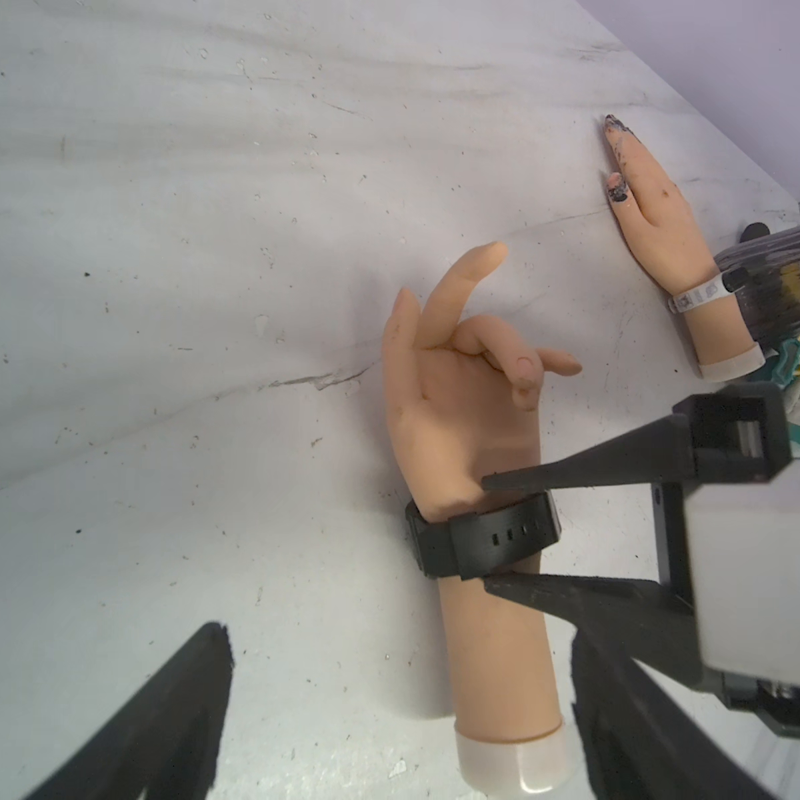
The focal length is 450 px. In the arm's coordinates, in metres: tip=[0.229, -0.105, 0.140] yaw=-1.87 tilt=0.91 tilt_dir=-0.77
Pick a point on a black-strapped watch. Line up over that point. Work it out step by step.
Black-strapped watch: pixel (467, 545)
Where the gripper would land: (263, 596)
Offset right in the image ≈ 0.070 m
Offset up in the image ≈ 0.020 m
Image right, in the arm's axes = (cos(yaw), sin(yaw)) = (cos(-1.87), sin(-1.87)) = (-0.295, -0.956)
Image up, in the arm's axes = (-sin(yaw), cos(yaw)) = (0.956, -0.295)
Move = offset right * image right + offset up * image up = 0.070 * (-0.295, -0.956) + 0.020 * (0.956, -0.295) = (-0.002, -0.073) m
Target = tip + move = (0.229, -0.105) + (-0.002, -0.073) = (0.227, -0.178) m
Distance to move = sqrt((-0.002)^2 + (-0.073)^2) = 0.073 m
Lined up to begin with (within 0.02 m)? 0.073 >= 0.02, so no
